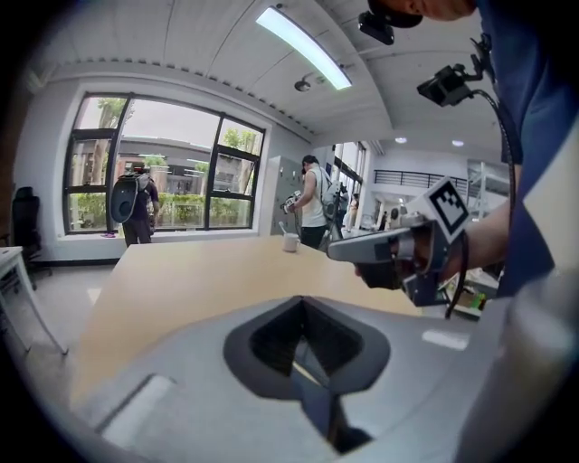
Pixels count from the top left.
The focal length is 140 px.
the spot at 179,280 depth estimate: 0.34 metres
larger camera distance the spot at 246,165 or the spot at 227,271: the spot at 246,165
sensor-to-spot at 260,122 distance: 2.16 metres
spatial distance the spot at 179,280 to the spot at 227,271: 0.17 metres
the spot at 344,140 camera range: 2.44 metres
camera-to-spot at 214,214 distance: 2.32 metres
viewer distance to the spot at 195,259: 0.49 metres
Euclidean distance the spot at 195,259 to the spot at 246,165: 2.50 metres
